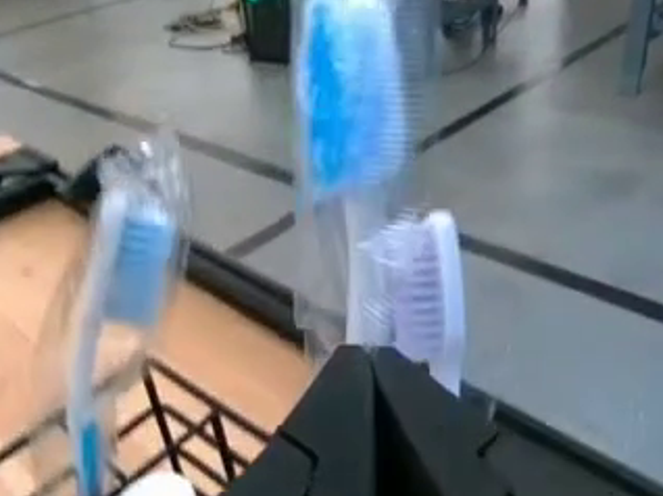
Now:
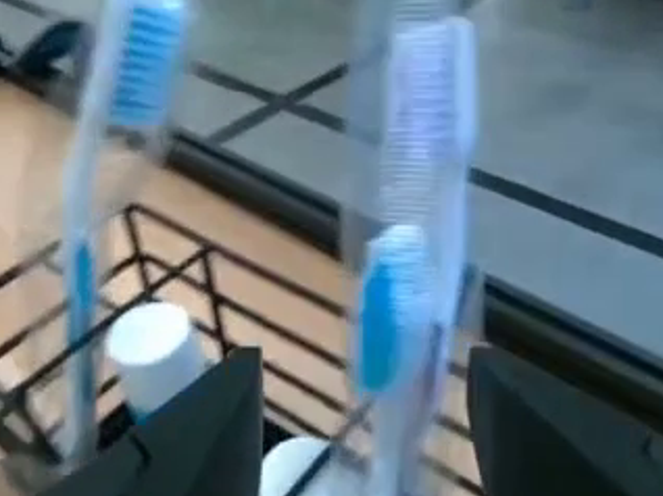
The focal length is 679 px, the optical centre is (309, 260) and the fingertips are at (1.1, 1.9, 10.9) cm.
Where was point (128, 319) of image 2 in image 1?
[137, 489]
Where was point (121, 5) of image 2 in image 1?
[114, 217]
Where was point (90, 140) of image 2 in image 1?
[89, 331]
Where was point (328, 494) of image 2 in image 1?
out of view
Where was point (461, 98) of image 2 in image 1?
[447, 291]
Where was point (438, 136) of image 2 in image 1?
[425, 331]
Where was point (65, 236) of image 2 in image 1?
[69, 413]
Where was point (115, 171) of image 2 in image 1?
[112, 357]
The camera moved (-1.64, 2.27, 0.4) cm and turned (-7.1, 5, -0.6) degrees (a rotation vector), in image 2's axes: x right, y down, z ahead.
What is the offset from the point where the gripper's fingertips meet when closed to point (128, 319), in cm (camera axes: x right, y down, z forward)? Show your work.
Match in image 1: (137, 489)
Lens distortion: small
Corrected for the turn = (137, 489) rotated by (7.1, -5, 0.6) degrees = (77, 401)
Shift in y = 401 − 319 = 82 px
Pixels from centre = 401 − 260 = 141 px
Depth = (focal length × move down − pixels from centre × move ahead) / shift = (679 × 2.27 − 141 × 0.4) / 82 = (1541.33 − 56.4) / 82 = 1484.93 / 82 = 18.1 cm
Right of the camera = (x − centre x) × depth / focal length = (128 − 309) × 18.1 / 679 = -4.8 cm
Down from the camera = (y − centre y) × depth / focal length = (319 − 260) × 18.1 / 679 = 1.6 cm
Offset = (right, down, depth) − fingertips = (-4.8, 1.6, 18.1) − (1.1, 1.9, 10.9) = (-5.9, -0.3, 7.2) cm
Between the fingers? no
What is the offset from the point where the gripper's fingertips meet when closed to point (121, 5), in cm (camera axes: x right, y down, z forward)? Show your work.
Match in image 1: (114, 217)
Lens distortion: small
Corrected for the turn = (114, 217) rotated by (7.1, -5, 0.6) degrees = (45, 126)
Shift in y = 126 − 5 = 121 px
Pixels from centre = 126 − 260 = -134 px
Depth = (focal length × move down − pixels from centre × move ahead) / shift = (679 × 2.27 − (-134) × 0.4) / 121 = (1541.33 − (-53.6)) / 121 = 1594.93 / 121 = 13.2 cm
Right of the camera = (x − centre x) × depth / focal length = (121 − 309) × 13.2 / 679 = -3.7 cm
Down from the camera = (y − centre y) × depth / focal length = (5 − 260) × 13.2 / 679 = -5.0 cm
Offset = (right, down, depth) − fingertips = (-3.7, -5.0, 13.2) − (1.1, 1.9, 10.9) = (-4.8, -6.9, 2.3) cm
Between the fingers? no
